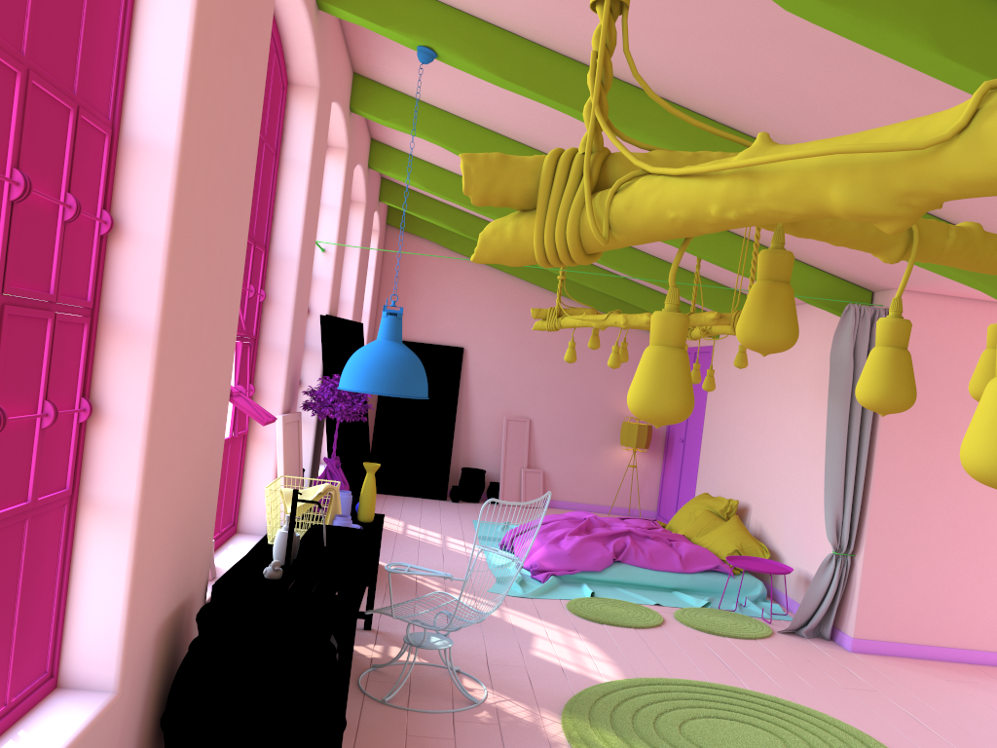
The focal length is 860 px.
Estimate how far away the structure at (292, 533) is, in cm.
427.1
